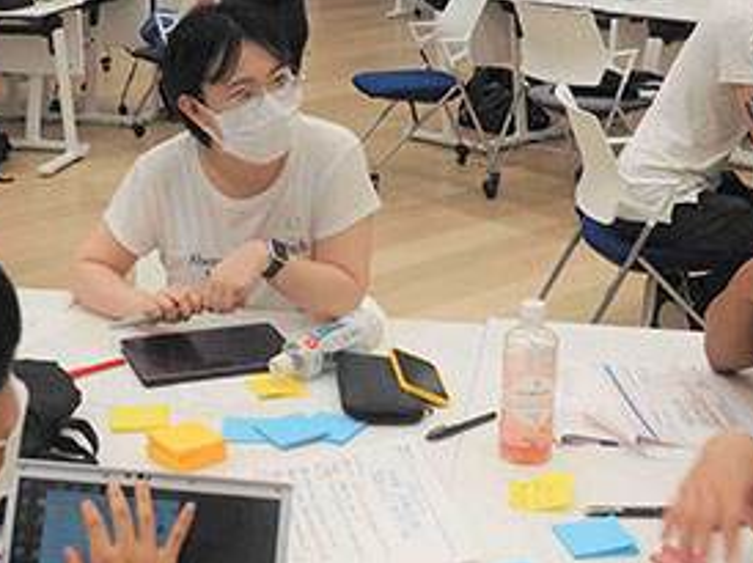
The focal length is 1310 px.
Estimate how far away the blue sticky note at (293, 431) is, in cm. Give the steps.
Endpoints: (263, 441), (323, 430)
Actual span ~ 9.4 cm
Span in pixels = sqrt((323 - 263)**2 + (441 - 430)**2) = 61 px
Depth = focal length * actual span / span in pixels = 1310 * 9.4 / 61 = 201.9 cm
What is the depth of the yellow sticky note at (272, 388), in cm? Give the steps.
Endpoints: (249, 388), (304, 383)
Actual span ~ 9.2 cm
Span in pixels = sqrt((304 - 249)**2 + (388 - 383)**2) = 55 px
Depth = focal length * actual span / span in pixels = 1310 * 9.2 / 55 = 219.1 cm
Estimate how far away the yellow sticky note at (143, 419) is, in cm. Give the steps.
Endpoints: (108, 419), (171, 419)
Actual span ~ 9.9 cm
Span in pixels = 171 - 108 = 63 px
Depth = focal length * actual span / span in pixels = 1310 * 9.9 / 63 = 205.9 cm
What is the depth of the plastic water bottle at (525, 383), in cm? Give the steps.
Endpoints: (533, 299), (525, 466)
Actual span ~ 24.7 cm
Span in pixels = sqrt((533 - 525)**2 + (466 - 299)**2) = 167 px
Depth = focal length * actual span / span in pixels = 1310 * 24.7 / 167 = 193.8 cm
